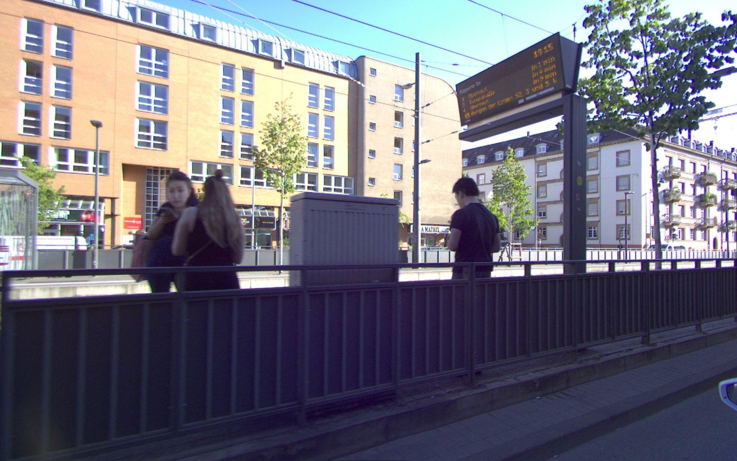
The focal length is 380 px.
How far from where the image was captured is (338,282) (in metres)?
2.52

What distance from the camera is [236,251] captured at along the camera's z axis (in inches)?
107

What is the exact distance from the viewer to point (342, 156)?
3767 centimetres

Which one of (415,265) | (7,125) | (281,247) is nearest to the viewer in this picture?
(281,247)

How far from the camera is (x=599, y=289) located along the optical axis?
4.10m

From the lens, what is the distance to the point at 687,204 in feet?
186

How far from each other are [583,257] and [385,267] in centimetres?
238

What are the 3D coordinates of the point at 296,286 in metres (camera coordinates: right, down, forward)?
(-2.23, 1.53, 11.31)

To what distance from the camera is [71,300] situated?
8.49 metres

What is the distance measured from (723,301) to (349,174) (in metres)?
33.9

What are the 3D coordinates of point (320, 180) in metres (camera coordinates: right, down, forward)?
(-4.88, -4.85, 36.45)

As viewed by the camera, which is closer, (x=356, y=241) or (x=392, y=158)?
(x=356, y=241)

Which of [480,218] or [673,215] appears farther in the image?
[673,215]

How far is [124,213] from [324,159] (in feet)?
56.5

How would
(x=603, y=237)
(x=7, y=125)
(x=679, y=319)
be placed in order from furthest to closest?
(x=603, y=237), (x=7, y=125), (x=679, y=319)

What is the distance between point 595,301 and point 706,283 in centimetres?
288

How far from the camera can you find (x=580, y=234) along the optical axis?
413 centimetres

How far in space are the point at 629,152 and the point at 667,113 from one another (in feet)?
177

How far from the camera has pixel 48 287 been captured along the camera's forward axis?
8640mm

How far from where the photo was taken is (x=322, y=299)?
9268 mm

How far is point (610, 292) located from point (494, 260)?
1.84 meters

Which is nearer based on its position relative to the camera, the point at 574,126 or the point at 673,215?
the point at 574,126

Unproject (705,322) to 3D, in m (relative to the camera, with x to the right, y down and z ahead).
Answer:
(4.92, 1.26, 5.56)
